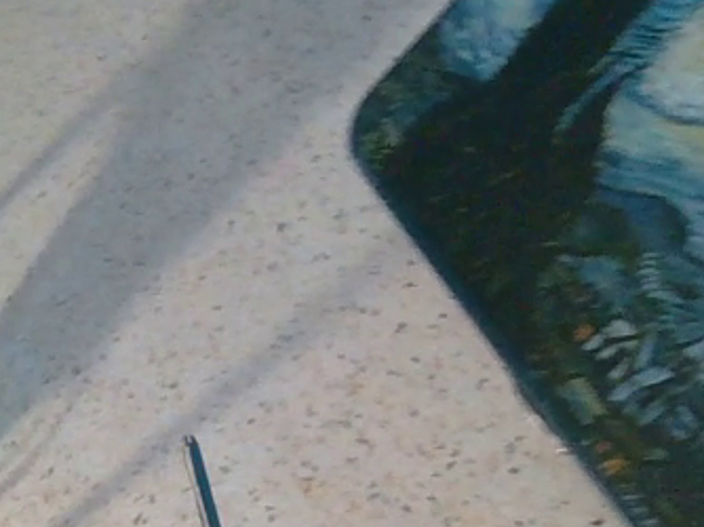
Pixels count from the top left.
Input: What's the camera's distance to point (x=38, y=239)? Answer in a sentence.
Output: From the viewpoint of this photo, point (x=38, y=239) is 42.3 cm away.
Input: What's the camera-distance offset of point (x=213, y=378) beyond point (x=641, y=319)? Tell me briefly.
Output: The range offset of point (x=213, y=378) beyond point (x=641, y=319) is 16.3 cm.
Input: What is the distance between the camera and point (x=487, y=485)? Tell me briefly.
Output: The depth at point (x=487, y=485) is 22.9 cm.
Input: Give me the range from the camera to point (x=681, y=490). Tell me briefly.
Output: The photo places point (x=681, y=490) at a depth of 13.0 cm.
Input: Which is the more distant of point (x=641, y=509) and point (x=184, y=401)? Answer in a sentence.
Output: Ranking point (x=641, y=509) and point (x=184, y=401) by depth, the farther comes out as point (x=184, y=401).
